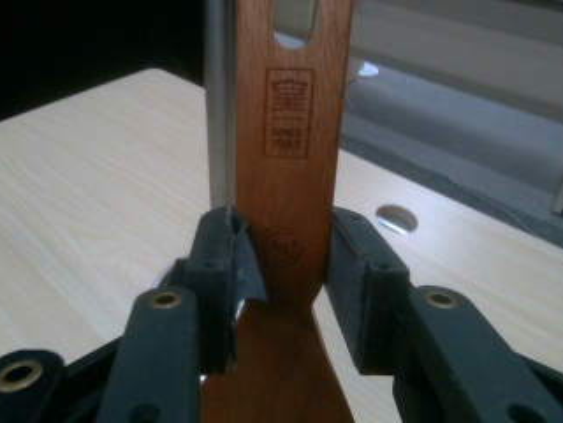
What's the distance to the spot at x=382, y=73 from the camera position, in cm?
Roughly 265.6 cm.
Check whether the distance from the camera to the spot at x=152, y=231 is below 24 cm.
No.
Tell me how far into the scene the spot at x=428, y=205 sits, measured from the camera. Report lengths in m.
Roughly 0.490 m.
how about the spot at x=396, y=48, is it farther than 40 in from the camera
Yes.
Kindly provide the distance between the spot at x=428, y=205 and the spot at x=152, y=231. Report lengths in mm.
Roughly 333 mm.
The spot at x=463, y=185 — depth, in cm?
Roughly 184.8 cm.
